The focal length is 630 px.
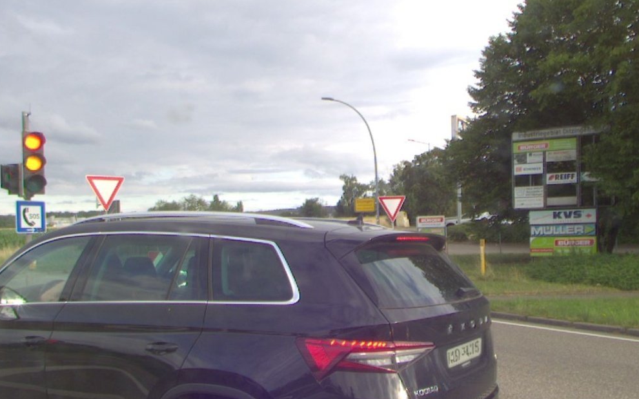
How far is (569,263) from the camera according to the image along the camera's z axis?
20058mm

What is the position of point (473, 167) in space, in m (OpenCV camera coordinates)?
(6.54, -1.29, 26.91)

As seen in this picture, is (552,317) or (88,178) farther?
(88,178)

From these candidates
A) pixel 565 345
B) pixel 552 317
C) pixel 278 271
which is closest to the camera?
pixel 278 271

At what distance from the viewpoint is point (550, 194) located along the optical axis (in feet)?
87.1

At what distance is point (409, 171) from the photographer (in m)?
55.8

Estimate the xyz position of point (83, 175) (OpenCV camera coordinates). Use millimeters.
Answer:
(-5005, -471, 13634)

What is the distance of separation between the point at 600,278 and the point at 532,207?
7429mm

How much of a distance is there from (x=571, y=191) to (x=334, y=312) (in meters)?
25.0

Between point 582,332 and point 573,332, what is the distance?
0.14 m

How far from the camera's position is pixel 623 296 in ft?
53.2

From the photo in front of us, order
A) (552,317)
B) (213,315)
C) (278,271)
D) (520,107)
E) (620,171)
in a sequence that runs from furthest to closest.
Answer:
(520,107)
(620,171)
(552,317)
(213,315)
(278,271)

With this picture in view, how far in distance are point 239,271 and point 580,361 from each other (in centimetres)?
621

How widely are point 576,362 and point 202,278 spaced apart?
6.25m

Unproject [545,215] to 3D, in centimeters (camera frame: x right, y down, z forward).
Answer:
(898, 64, 2508)

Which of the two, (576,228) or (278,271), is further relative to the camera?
(576,228)

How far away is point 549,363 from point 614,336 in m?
2.73

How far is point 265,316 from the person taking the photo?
298 cm

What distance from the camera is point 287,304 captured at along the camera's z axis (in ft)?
9.62

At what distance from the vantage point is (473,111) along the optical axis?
27198 mm

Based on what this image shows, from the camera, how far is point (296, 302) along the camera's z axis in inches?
112

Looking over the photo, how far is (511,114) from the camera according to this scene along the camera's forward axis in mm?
26775

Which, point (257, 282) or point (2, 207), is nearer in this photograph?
point (257, 282)
